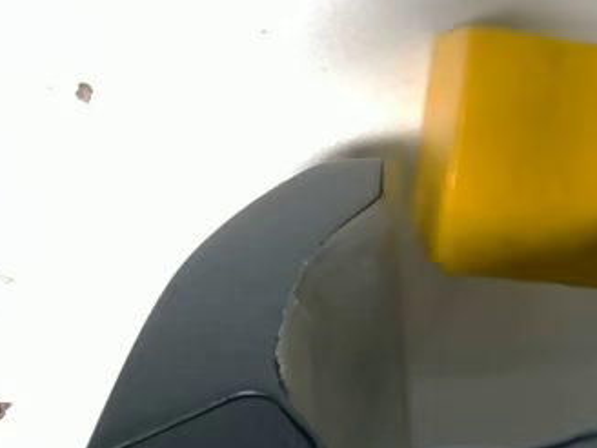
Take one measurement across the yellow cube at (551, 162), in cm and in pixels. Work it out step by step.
Actual size ≈ 3.8 cm
Edges: (534, 281), (570, 43)
Size in the image = sqrt((570 - 534)^2 + (281 - 43)^2) = 241 px
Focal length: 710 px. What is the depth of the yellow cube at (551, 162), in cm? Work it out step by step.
Distance from the camera = focal length * actual size / size in the image = 710 * 3.8 / 241 = 11.2 cm
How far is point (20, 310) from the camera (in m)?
0.154
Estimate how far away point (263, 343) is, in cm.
8.2
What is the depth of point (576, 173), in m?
0.114
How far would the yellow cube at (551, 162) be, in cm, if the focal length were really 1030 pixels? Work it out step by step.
Distance from the camera = focal length * actual size / size in the image = 1030 * 3.8 / 241 = 16.2 cm
